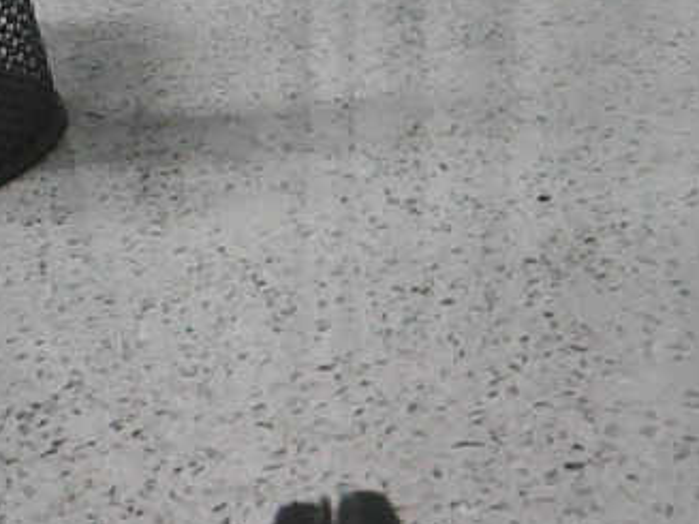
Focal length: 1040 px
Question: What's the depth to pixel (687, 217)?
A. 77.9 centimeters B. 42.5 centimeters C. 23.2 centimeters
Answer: C

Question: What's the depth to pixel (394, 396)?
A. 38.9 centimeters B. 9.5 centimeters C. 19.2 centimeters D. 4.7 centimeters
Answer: C

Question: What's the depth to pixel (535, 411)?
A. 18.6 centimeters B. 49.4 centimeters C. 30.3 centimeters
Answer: A

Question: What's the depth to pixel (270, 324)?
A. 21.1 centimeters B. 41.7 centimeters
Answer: A

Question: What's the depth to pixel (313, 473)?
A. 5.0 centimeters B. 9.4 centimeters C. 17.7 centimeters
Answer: C

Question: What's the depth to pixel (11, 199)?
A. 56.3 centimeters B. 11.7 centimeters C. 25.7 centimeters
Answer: C

